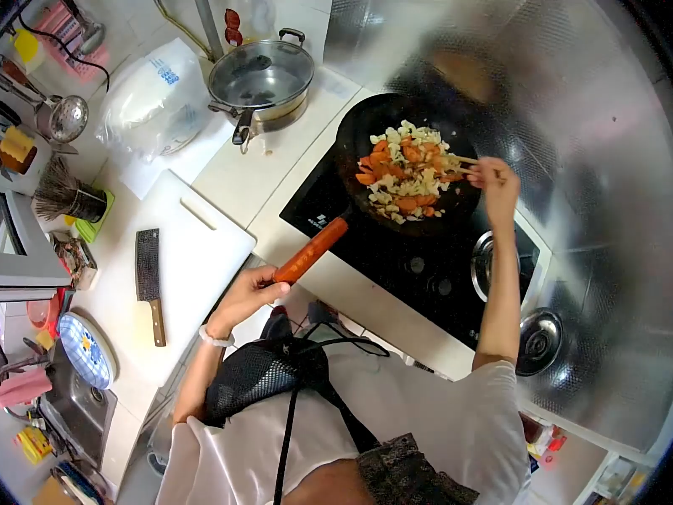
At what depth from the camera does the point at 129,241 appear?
1.678 ft

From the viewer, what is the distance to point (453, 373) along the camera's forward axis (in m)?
0.58

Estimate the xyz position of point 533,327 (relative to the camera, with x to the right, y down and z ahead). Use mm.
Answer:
(576, 216, 564)

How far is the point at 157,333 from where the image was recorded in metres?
0.49

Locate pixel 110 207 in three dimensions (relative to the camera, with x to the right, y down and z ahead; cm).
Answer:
(-64.3, -13.1, 51.5)

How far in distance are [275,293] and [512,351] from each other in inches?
14.93

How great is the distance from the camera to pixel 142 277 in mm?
498

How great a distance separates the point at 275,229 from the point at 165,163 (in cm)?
36.3

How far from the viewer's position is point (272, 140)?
0.61 m

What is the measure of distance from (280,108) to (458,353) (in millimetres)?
778

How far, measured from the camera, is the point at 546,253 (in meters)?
0.70

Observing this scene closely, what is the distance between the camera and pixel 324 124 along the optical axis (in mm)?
600

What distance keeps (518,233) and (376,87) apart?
0.62m

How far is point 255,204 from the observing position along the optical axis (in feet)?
1.93

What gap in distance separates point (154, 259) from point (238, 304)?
350 mm

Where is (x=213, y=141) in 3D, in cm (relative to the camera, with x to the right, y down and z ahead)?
(-31.2, -28.5, 56.2)

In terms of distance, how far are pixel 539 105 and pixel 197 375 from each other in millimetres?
1333

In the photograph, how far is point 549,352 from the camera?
503 mm
